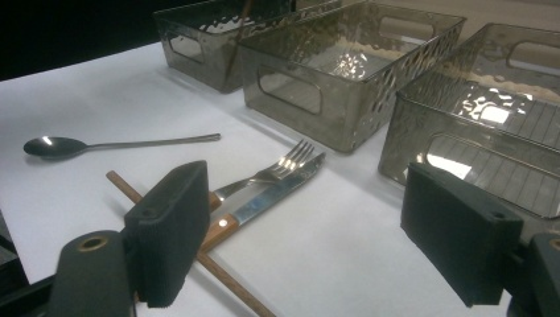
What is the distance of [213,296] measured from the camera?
0.573ft

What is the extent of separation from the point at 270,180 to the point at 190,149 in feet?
0.31

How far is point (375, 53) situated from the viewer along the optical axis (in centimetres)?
46.6

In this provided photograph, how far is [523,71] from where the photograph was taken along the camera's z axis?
34.9 centimetres

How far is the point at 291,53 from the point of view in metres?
0.37

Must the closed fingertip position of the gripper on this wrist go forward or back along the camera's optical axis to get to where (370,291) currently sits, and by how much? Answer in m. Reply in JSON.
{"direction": "forward", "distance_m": 0.064}

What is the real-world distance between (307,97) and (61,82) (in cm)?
36.8

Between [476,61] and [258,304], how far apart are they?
40.2 cm

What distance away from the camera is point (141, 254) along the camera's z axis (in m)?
0.06

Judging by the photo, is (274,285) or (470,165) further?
(470,165)

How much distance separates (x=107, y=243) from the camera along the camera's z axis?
61 millimetres

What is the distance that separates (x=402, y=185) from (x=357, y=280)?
0.10m

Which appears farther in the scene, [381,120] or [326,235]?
[381,120]

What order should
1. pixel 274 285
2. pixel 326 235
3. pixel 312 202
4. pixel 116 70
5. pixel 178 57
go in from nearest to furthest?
pixel 274 285
pixel 326 235
pixel 312 202
pixel 178 57
pixel 116 70

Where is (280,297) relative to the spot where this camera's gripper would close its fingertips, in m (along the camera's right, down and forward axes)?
(-0.008, 0.078, 0.061)

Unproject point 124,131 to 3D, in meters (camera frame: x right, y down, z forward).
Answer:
(-0.169, -0.030, 0.313)

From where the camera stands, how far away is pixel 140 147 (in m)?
0.29

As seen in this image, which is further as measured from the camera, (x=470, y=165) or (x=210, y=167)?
(x=210, y=167)

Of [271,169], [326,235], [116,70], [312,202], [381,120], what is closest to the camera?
[326,235]

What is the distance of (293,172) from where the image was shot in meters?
0.25

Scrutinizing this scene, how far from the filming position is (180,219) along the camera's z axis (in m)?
0.07

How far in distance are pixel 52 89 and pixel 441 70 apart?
48.1 centimetres

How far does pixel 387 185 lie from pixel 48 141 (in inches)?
12.82

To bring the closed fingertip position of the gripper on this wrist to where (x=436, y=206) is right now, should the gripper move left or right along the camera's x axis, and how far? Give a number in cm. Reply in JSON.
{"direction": "right", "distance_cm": 3.6}

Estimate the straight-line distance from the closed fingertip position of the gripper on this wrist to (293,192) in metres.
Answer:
0.13

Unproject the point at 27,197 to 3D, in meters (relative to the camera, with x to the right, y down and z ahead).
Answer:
(-0.211, 0.033, 0.238)

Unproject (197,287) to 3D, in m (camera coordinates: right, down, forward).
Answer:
(-0.051, 0.081, 0.179)
